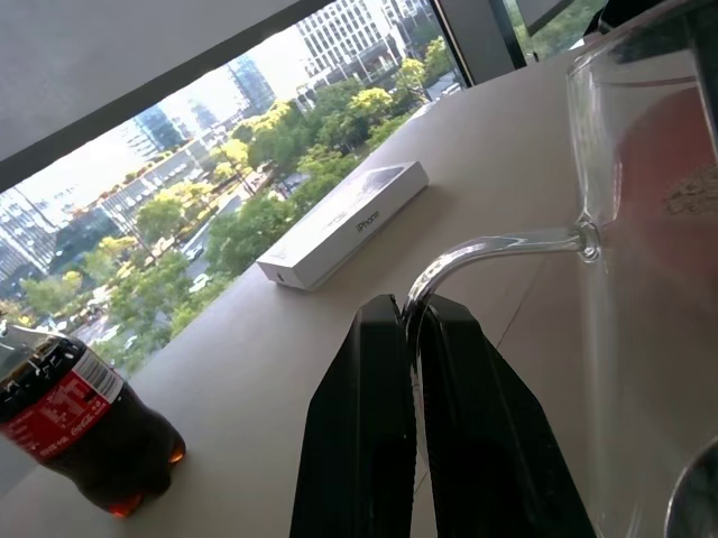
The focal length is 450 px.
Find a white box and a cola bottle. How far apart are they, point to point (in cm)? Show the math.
White box: at (365, 201), depth ≈ 43.3 cm
Cola bottle: at (71, 411), depth ≈ 24.9 cm
Difference in the image plane ≈ 22.2 cm
Depth difference = 43.3 - 24.9 = 18.4 cm
Straight-line distance = √(difference in the image plane² + depth difference²) = √(22.2² + 18.4²) = 28.8 cm
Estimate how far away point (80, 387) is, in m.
0.253
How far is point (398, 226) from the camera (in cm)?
40.4
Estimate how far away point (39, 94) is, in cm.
49.2
